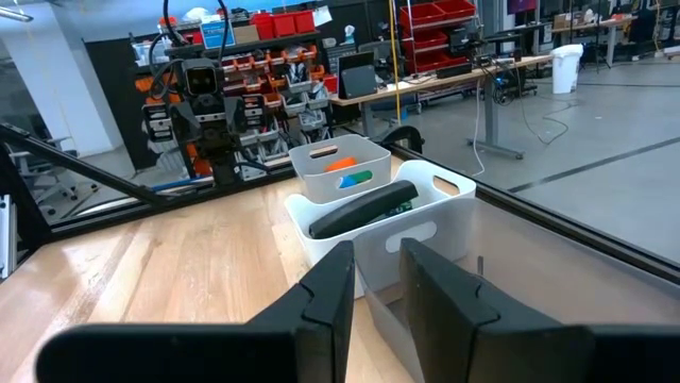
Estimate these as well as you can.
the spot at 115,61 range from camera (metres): 3.41
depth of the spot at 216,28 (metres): 2.13
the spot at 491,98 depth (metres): 3.05
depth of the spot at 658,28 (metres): 4.25
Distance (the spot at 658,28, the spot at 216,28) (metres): 5.29
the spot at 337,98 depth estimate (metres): 2.35
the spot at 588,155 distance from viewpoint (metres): 2.67
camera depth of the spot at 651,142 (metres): 2.69
